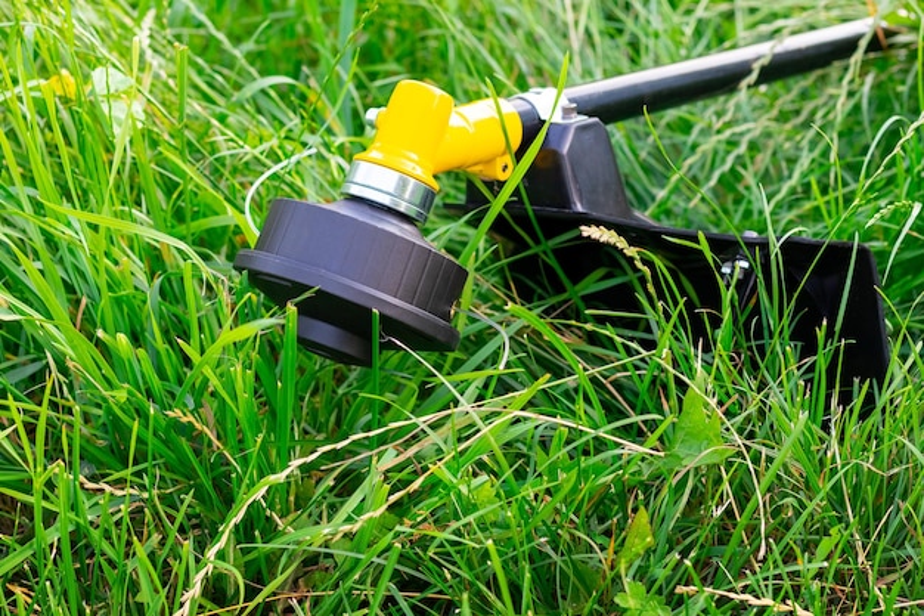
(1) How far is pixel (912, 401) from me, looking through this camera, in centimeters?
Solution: The depth is 86.7 cm.
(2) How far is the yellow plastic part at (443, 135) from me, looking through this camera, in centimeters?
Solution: The depth is 90.8 cm.
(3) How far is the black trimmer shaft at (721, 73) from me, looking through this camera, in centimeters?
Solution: The depth is 113.5 cm.
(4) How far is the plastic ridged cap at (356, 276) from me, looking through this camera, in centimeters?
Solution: The depth is 85.2 cm.
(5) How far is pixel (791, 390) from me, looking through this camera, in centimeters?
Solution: The depth is 89.7 cm.
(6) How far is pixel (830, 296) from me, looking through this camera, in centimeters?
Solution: The depth is 92.3 cm.
